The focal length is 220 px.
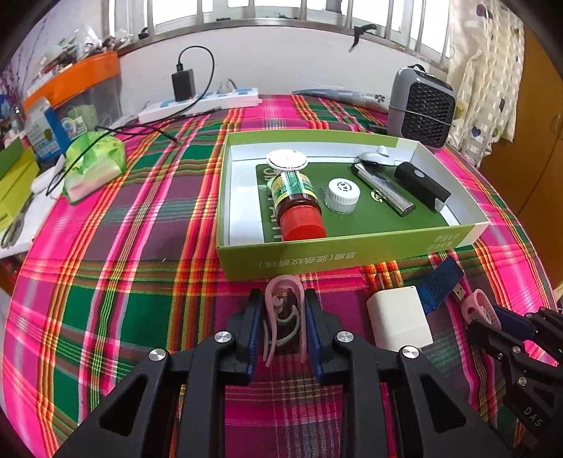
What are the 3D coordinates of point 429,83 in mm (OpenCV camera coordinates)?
(210, -220, 190)

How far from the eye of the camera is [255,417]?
3.29 inches

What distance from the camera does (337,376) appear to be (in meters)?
0.064

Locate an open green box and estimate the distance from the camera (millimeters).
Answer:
(316, 259), 125 millimeters

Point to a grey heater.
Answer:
[422,109]

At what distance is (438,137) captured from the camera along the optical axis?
0.809 feet

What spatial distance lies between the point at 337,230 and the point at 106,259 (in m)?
0.192

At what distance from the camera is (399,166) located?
19.5 cm

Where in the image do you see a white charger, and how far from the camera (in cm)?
[397,321], 10.1 cm

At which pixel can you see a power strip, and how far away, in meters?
(200, 102), 0.333 meters

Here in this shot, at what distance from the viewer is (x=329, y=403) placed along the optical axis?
0.292 ft

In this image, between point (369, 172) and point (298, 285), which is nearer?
point (298, 285)

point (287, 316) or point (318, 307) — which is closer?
point (318, 307)

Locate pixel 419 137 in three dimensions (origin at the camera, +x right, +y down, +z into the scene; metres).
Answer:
(0.211, -0.156, 0.253)

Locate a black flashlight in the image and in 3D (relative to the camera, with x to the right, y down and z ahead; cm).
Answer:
[420, 186], at (14.2, -5.4, 18.3)

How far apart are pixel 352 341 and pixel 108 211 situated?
24.0 centimetres

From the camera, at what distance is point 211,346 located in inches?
2.81

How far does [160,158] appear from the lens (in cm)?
23.2

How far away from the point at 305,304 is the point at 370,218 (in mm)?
103

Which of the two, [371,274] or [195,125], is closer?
[371,274]

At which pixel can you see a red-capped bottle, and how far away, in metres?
[299, 208], 0.133 metres

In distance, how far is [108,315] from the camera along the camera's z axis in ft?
0.359

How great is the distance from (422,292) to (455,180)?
0.500 ft
